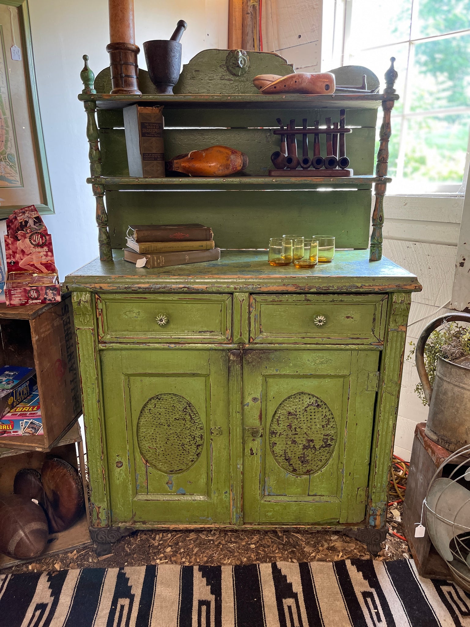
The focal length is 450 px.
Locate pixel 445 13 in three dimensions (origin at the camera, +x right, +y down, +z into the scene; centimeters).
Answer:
(104, -147, 220)

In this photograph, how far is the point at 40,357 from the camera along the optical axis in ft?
5.64

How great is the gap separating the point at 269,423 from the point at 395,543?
832 millimetres

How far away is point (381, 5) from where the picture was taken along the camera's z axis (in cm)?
238

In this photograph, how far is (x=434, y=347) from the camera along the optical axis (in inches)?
76.3

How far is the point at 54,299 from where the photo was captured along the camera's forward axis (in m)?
1.76

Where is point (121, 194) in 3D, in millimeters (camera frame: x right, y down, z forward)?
(-549, -574, 2152)

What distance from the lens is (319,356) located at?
1.75 metres

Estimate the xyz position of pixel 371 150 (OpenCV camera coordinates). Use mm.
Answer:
(659, -784, 2148)

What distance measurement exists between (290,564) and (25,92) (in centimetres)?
238

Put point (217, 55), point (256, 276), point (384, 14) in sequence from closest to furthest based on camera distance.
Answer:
1. point (256, 276)
2. point (217, 55)
3. point (384, 14)

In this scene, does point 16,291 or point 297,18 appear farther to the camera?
point 297,18

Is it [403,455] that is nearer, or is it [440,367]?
[440,367]

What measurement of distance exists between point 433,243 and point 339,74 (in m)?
0.95

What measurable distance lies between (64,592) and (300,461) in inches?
42.0

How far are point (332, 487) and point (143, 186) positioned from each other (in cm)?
161

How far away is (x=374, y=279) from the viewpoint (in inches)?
65.0

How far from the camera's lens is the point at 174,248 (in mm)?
1858

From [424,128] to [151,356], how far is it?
6.16ft

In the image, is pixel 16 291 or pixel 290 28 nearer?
pixel 16 291

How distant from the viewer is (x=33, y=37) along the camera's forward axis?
204 cm

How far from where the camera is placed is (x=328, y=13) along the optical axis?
2.42 metres

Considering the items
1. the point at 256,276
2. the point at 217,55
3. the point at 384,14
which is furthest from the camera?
the point at 384,14
